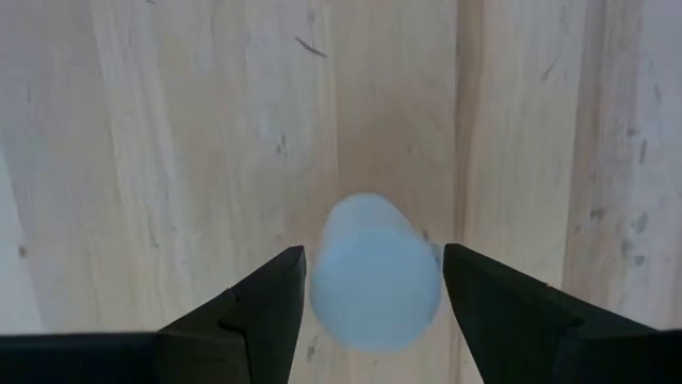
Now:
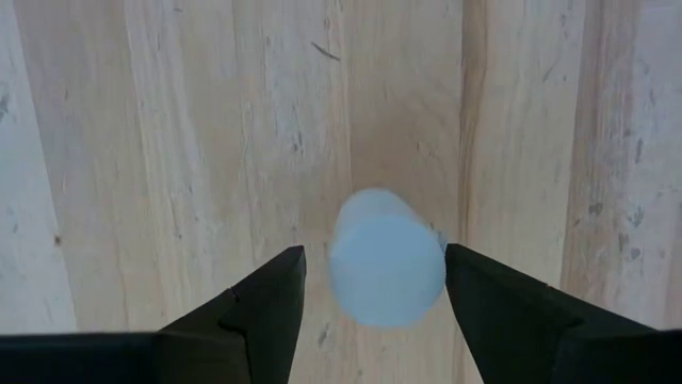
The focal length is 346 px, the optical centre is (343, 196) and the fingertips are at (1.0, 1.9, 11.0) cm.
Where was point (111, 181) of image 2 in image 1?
[80, 190]
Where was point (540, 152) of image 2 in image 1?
[540, 154]
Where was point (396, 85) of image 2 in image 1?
[387, 84]
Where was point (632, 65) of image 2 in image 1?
[636, 59]
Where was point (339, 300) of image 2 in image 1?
[326, 322]
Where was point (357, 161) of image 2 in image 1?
[345, 164]
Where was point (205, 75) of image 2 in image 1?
[181, 74]
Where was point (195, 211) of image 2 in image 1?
[172, 220]
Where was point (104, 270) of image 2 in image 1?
[75, 282]
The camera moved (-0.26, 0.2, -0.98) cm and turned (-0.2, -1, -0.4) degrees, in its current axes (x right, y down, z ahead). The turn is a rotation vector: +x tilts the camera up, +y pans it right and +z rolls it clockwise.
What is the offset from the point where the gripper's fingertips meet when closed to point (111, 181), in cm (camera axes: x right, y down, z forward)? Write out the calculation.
Same point in image 1: (80, 190)
Lens distortion: small
Corrected for the turn = (80, 190) rotated by (0.2, 1, 0.4) degrees = (89, 187)
Parallax in x = 89 - 111 = -22 px
Pixels from centre = 89 - 343 = -254 px
Depth = (focal length × move right - pixels from centre × move ahead) / parallax = (346 × (-0.26) - (-254) × (-0.98)) / (-22) = (-89.96 - 248.92) / (-22) = -338.88 / (-22) = 15.4 cm
Right of the camera ≈ -10.5 cm
Down from the camera ≈ -0.6 cm
From the fingertips = (right, down, depth) - fingertips = (-10.5, -0.6, 15.4) - (1.0, 1.9, 11.0) = (-11.5, -2.5, 4.4) cm
Would closing now pinch that exact spot? no
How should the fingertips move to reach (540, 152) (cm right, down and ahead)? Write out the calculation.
Same point in image 1: (540, 154)
Lens distortion: small
Corrected for the turn = (540, 154) rotated by (0.2, 1, 0.4) degrees = (548, 154)
Parallax in x = 548 - 540 = 8 px, too small to triangulate
Estimated depth ≈ 14.5 cm
Right of the camera = (x - centre x) × depth / focal length = (540 - 343) × 14.5 / 346 = 8.3 cm
Down from the camera = (y - centre y) × depth / focal length = (152 - 196) × 14.5 / 346 = -1.8 cm
From the fingertips = (right, down, depth) - fingertips = (8.3, -1.8, 14.5) - (1.0, 1.9, 11.0) = (7.3, -3.7, 3.5) cm
Would closing now pinch that exact spot? no
